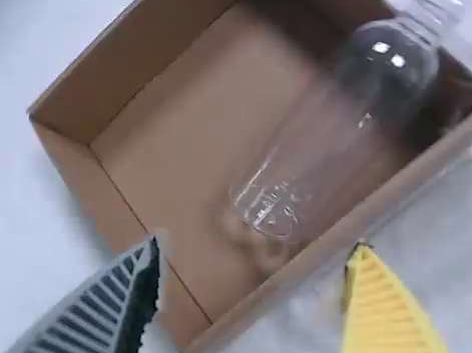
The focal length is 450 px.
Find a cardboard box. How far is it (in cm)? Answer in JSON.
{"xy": [150, 124], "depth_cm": 27.2}
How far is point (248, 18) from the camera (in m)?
0.27
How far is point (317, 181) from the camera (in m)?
0.23
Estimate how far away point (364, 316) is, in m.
0.10
